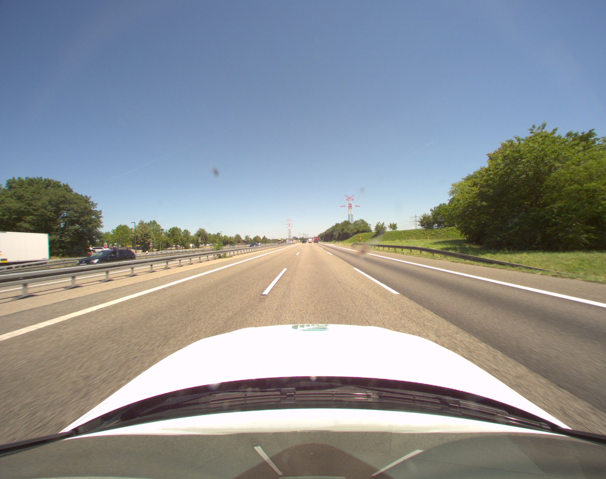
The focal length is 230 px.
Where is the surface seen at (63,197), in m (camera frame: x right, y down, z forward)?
(-42.36, -6.93, 39.45)

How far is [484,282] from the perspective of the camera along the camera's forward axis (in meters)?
7.42

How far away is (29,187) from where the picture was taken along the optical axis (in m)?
41.4

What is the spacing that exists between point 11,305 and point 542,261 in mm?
20928

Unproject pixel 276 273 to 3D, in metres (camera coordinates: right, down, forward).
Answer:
(-1.39, 1.61, 10.31)

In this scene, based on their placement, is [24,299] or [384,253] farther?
[384,253]

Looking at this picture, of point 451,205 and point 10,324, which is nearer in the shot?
point 10,324

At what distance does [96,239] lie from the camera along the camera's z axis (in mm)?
45180

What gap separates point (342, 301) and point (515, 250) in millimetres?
17261

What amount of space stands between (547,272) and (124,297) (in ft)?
47.5

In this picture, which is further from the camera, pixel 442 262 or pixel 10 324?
pixel 442 262

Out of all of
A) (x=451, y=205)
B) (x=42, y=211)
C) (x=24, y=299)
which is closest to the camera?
(x=24, y=299)

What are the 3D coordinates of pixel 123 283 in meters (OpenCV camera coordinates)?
(-7.00, 1.70, 8.61)

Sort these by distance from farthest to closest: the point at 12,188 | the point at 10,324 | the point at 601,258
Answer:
the point at 12,188, the point at 601,258, the point at 10,324

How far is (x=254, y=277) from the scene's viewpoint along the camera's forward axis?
31.2 feet

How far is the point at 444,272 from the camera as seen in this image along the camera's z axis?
388 inches

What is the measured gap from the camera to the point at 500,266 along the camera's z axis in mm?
10758

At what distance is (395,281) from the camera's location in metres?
8.12

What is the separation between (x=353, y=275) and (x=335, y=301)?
4.33m

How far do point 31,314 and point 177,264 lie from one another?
39.4 ft

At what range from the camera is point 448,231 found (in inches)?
2312

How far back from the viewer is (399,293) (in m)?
6.22

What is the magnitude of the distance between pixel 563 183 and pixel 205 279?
22027 mm
